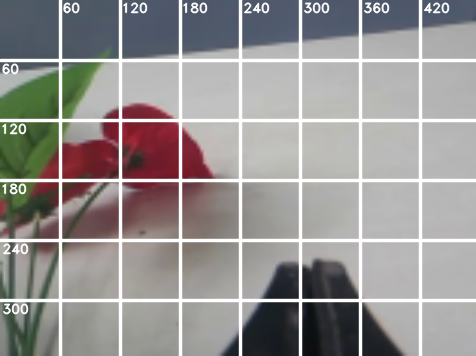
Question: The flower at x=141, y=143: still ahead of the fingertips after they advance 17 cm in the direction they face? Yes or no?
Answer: yes

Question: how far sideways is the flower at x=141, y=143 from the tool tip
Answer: 11.4 cm to the left

